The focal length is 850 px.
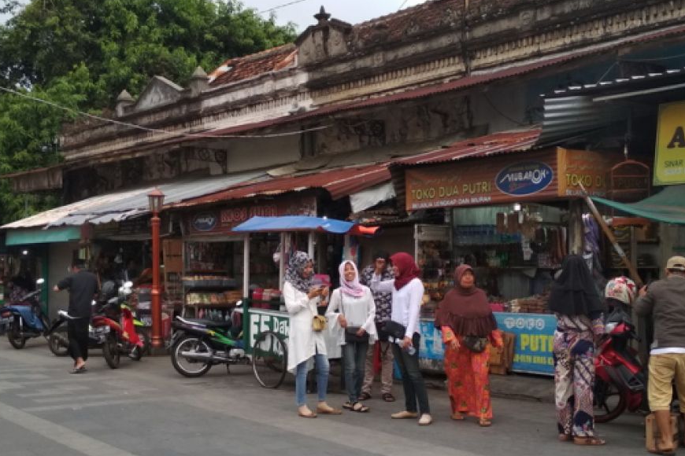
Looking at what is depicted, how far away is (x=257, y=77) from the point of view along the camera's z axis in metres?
19.2

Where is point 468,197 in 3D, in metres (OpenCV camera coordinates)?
(1.66, -0.40, 11.07)

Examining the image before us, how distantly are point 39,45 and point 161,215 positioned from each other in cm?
1491

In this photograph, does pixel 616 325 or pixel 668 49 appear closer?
pixel 616 325

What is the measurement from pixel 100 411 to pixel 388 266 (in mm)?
3943

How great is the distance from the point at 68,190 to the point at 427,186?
17.2 meters

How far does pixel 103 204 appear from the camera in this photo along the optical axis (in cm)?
2124

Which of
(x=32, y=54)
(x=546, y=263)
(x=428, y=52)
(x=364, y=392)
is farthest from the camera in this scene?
(x=32, y=54)

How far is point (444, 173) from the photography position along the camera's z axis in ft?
37.6

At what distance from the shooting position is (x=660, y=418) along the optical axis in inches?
278

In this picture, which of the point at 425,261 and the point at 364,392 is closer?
the point at 364,392

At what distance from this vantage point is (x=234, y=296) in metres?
15.4

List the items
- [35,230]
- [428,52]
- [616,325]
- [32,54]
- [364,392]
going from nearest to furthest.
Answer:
[616,325], [364,392], [428,52], [35,230], [32,54]

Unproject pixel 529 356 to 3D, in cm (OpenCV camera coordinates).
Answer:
(238, 164, 1067)

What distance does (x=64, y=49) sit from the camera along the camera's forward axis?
93.0 ft

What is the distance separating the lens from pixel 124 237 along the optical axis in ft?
62.9

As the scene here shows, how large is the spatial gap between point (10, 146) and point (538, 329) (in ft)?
64.3

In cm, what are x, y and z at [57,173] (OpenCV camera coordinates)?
(-808, -155, 2423)

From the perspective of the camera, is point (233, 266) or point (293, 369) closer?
point (293, 369)

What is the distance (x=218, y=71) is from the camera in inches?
905

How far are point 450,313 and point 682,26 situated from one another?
5.05 m

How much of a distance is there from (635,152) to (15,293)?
15493mm

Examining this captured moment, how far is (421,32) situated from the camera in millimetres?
15174
